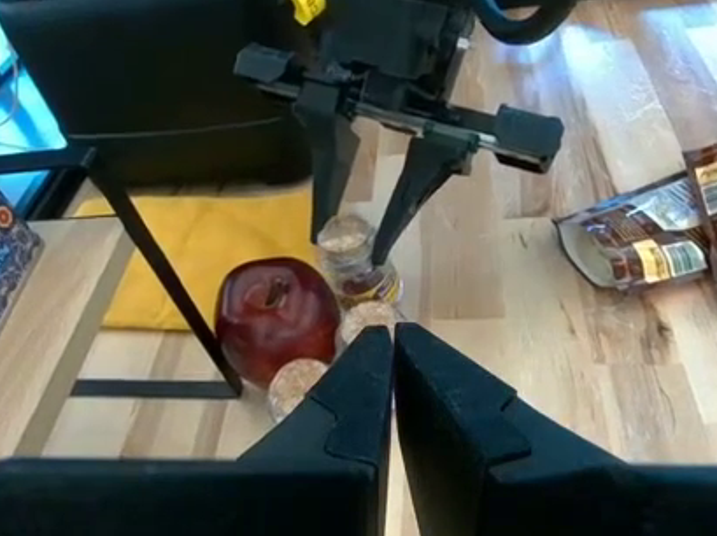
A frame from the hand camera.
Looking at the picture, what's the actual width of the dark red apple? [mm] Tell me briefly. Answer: Something like 63 mm.
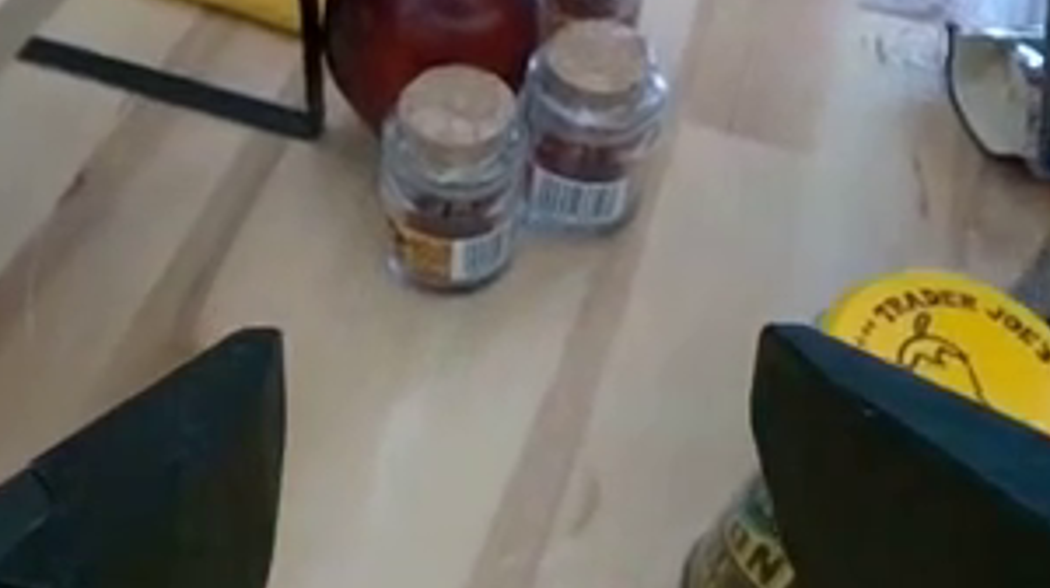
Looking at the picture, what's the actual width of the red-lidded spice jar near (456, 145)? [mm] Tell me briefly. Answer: Something like 37 mm.
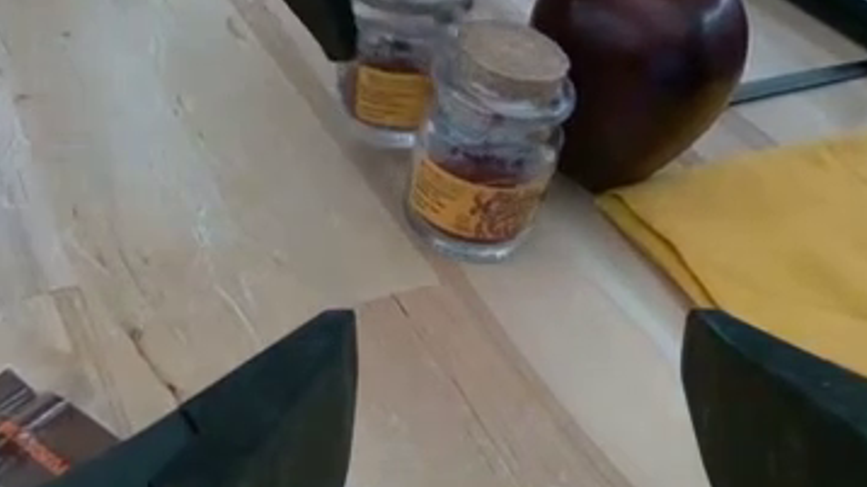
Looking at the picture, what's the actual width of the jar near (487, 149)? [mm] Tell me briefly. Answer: Something like 37 mm.
